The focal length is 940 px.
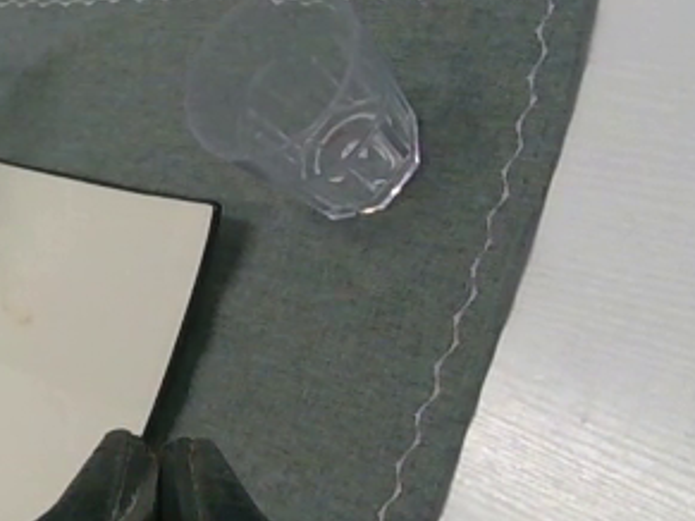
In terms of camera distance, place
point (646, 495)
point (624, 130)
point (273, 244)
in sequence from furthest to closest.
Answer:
1. point (273, 244)
2. point (624, 130)
3. point (646, 495)

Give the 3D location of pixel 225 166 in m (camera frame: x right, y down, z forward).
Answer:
(-0.066, -0.050, 0.505)

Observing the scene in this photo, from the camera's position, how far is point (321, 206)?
45.4 cm

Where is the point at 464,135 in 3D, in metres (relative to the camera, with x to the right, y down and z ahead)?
(0.051, -0.056, 0.445)

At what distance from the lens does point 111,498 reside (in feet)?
0.342

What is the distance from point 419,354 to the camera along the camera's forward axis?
0.415 metres

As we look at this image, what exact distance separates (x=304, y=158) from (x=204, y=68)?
0.091 metres

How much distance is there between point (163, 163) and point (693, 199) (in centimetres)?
27.2

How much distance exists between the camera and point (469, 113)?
44.8 centimetres

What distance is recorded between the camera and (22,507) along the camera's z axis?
477 millimetres

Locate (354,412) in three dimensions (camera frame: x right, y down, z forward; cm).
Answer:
(0.2, 6.7, 41.8)

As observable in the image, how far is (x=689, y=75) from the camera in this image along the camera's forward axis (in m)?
0.410

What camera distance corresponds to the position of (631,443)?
36.6cm

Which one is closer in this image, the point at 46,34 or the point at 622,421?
the point at 622,421

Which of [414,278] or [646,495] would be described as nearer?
[646,495]

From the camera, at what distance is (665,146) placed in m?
0.403

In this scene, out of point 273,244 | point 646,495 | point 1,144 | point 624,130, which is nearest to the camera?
point 646,495

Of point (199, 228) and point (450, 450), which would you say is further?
point (199, 228)

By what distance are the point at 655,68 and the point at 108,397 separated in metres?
0.296

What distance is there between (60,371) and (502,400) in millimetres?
244

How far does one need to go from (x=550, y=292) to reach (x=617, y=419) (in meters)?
0.058

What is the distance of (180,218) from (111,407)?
10.7 cm

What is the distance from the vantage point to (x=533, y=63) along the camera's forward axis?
443 millimetres
